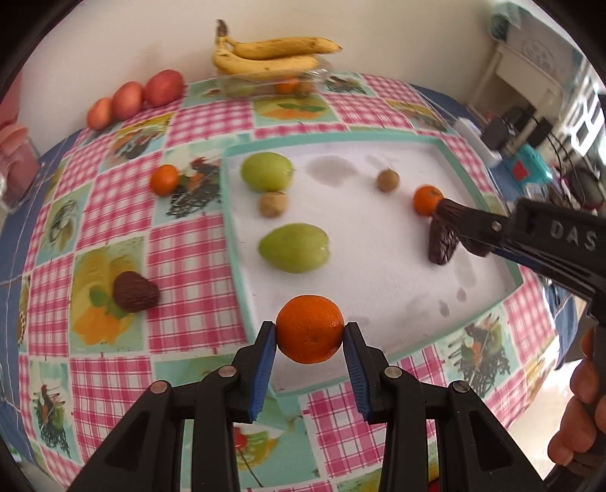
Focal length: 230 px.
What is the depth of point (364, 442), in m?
0.140
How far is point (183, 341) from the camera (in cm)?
16.3
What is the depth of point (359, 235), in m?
0.212
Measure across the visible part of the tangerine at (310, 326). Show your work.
Real span ≈ 3.8 cm
Endpoints: (310, 295), (310, 364)
Apparent span = 364 − 295 = 69 px
